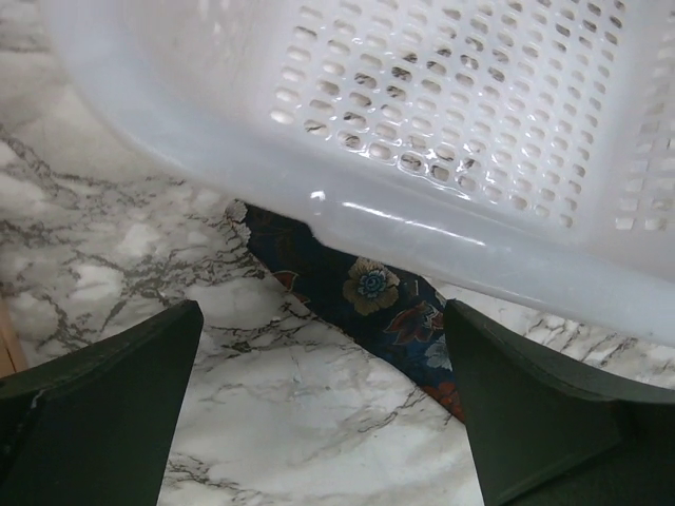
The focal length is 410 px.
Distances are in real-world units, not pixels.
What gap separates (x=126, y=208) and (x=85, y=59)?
0.109 m

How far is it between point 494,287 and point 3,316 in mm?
177

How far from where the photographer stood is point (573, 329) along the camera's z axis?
0.766 feet

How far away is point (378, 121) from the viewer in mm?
192

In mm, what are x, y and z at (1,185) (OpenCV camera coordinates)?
(-131, -28, 158)

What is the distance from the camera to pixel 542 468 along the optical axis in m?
0.080

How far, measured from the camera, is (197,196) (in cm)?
17.7

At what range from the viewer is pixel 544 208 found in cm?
22.1

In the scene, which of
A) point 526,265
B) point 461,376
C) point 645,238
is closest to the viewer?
point 526,265

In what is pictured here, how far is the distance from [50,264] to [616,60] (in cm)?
29.8

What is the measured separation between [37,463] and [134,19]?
81 mm

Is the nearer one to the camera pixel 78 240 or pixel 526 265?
pixel 526 265

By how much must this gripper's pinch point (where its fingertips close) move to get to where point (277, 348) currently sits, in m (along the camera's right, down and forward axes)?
(-0.022, 0.022, 0.039)

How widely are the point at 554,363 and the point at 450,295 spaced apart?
0.122 m

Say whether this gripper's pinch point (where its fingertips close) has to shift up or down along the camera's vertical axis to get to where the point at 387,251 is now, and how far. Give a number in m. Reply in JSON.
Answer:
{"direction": "up", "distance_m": 0.020}

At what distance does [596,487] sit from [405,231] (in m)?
0.056

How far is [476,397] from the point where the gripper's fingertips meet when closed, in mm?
59

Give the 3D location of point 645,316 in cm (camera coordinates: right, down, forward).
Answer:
(8.0, 1.5, 10.7)

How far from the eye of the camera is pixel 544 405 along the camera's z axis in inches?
3.11

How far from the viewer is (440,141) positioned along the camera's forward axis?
0.201m

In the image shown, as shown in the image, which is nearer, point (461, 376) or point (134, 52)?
point (134, 52)

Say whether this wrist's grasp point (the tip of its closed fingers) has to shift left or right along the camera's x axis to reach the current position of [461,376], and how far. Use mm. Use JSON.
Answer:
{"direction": "right", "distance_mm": 45}

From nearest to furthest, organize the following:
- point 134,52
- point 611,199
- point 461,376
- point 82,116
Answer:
point 134,52, point 461,376, point 82,116, point 611,199

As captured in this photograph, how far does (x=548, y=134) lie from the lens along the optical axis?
0.712 feet

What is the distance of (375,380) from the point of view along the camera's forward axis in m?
0.202

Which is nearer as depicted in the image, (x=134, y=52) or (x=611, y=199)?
(x=134, y=52)

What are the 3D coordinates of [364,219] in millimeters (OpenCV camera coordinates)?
(5, -8, 86)
